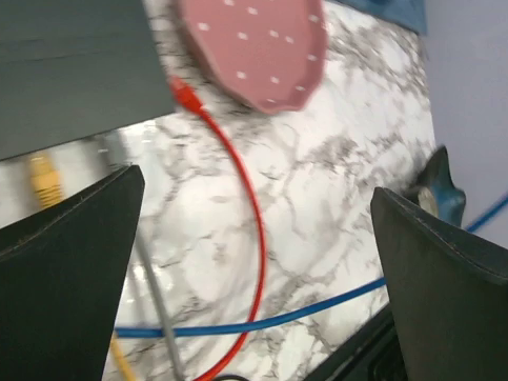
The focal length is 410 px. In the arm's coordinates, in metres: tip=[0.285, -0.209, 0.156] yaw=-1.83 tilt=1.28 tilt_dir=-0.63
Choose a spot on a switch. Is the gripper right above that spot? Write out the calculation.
Switch: pixel (40, 46)
Going straight down, the gripper lands at: (76, 214)
Error right in the picture ≈ -0.040 m
Error up in the picture ≈ 0.080 m
Picture right, in the arm's axes = (cos(yaw), sin(yaw)) = (cos(-1.83), sin(-1.83)) = (-0.256, -0.967)
Picture up, in the arm's axes = (-sin(yaw), cos(yaw)) = (0.967, -0.256)
Move = error right × picture right + error up × picture up = -0.040 × (-0.256, -0.967) + 0.080 × (0.967, -0.256) = (0.088, 0.018) m
Target = tip + move = (0.285, -0.209) + (0.088, 0.018) = (0.373, -0.191) m
Distance to move = √(0.088² + 0.018²) = 0.090 m
Lined up (within 0.02 m)? 0.090 ≥ 0.02, so no
